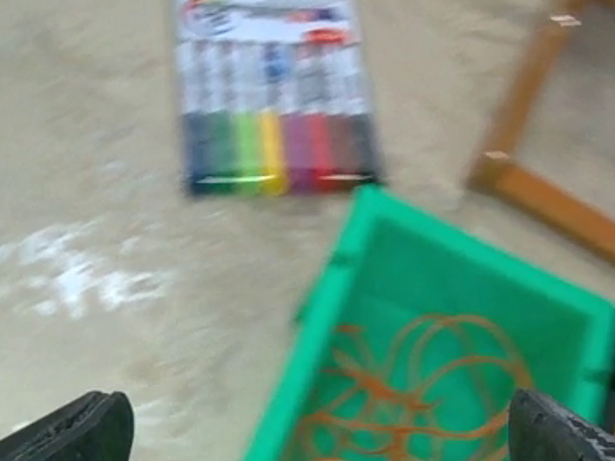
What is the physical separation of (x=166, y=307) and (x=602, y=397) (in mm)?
194

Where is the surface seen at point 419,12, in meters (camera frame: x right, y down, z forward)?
(0.067, -0.129, 0.440)

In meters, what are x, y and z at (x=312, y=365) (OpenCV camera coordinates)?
(0.002, 0.048, 0.258)

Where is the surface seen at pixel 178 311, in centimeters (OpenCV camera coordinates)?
(-5.9, 3.8, 34.0)

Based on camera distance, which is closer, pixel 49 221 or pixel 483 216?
pixel 49 221

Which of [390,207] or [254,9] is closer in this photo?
[390,207]

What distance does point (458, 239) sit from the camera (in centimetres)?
29.1

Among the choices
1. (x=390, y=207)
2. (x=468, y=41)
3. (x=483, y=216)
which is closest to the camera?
(x=390, y=207)

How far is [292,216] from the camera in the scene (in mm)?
370

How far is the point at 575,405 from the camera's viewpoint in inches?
10.74

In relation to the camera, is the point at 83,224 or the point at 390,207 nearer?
the point at 390,207

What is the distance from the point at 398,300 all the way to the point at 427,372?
3.7 centimetres

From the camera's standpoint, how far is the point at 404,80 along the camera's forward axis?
418 millimetres

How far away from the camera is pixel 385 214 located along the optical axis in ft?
0.943

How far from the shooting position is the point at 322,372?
333 mm

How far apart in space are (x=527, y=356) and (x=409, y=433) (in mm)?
65

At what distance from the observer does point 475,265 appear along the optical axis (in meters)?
0.293

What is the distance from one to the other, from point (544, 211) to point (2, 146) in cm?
26.9

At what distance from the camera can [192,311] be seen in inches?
13.41

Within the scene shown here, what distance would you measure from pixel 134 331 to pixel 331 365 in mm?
91

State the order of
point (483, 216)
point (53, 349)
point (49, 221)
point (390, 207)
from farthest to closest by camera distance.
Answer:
1. point (483, 216)
2. point (49, 221)
3. point (53, 349)
4. point (390, 207)

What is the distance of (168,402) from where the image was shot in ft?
1.056

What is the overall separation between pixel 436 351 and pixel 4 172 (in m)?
0.220
